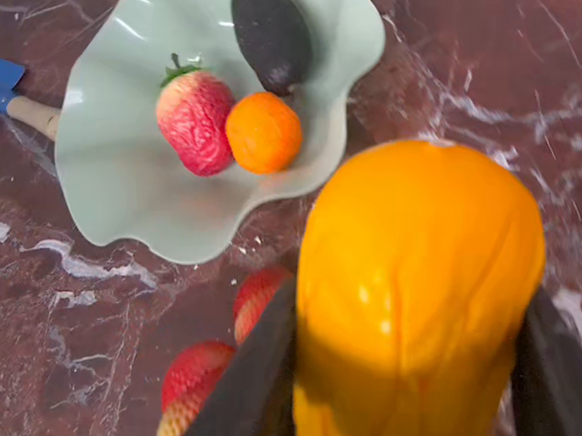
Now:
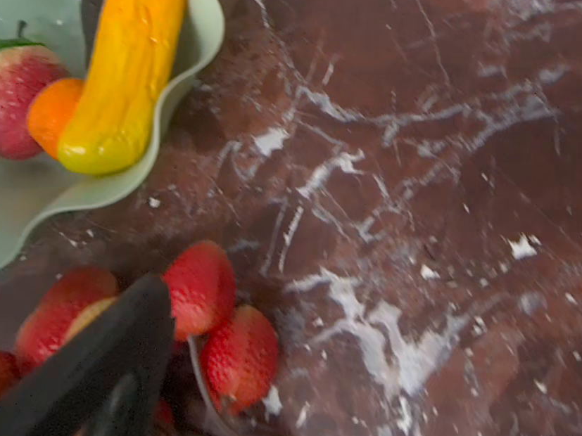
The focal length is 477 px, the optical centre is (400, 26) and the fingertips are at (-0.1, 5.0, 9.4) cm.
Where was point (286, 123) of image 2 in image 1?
[435, 127]
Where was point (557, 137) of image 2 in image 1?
out of view
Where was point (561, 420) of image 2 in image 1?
out of view
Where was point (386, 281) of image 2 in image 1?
[562, 269]
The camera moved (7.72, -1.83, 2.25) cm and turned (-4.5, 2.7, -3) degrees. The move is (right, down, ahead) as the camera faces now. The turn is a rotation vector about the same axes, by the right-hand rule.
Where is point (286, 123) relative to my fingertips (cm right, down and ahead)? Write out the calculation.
Match in image 1: (435, 127)
Lens distortion: small
Corrected for the turn = (435, 127) rotated by (4.5, -2.7, 3) degrees = (408, 89)
Shift in x = 408 - 286 = 122 px
Pixels from centre = 408 - 400 = 8 px
Depth = (focal length * move right - pixels from centre * move ahead) / shift = (477 * 7.72 - 8 * 2.25) / 122 = (3682.44 - 18) / 122 = 3664.44 / 122 = 30.0 cm
Right of the camera: about -7.2 cm
Down from the camera: about 5.7 cm
From the fingertips = (right, down, depth) - fingertips = (-7.2, 5.7, 30.0) - (-0.1, 5.0, 9.4) = (-7.1, 0.7, 20.6) cm
Would closing now pinch that exact spot? no
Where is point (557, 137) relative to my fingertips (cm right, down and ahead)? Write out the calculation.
Match in image 1: out of view, so can't triangulate
Depth by eye: about 26.5 cm
Right of the camera: about 8.7 cm
Down from the camera: about 5.8 cm
From the fingertips = (right, down, depth) - fingertips = (8.7, 5.8, 26.5) - (-0.1, 5.0, 9.4) = (8.8, 0.8, 17.1) cm
Would closing now pinch that exact spot? no
